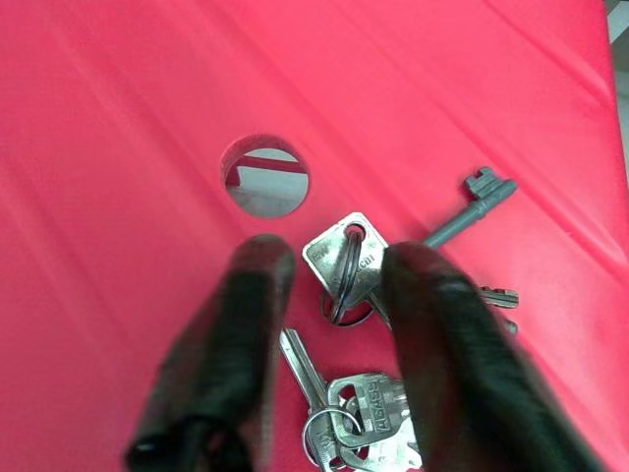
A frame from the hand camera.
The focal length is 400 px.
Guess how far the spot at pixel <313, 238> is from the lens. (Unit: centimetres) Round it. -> I'd estimate 12 cm.
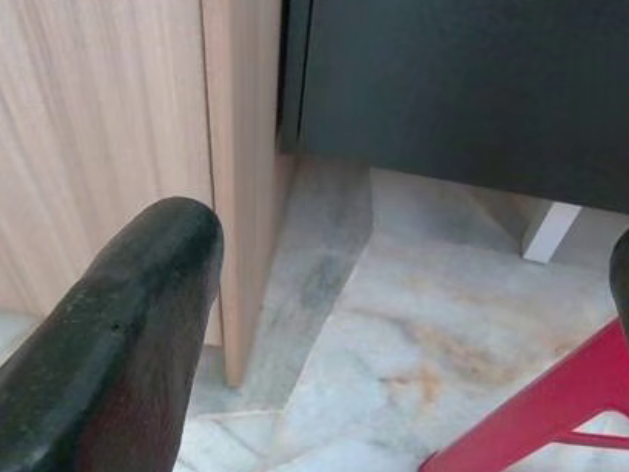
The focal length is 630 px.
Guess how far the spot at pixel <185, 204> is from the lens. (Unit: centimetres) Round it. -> I'd estimate 10 cm.
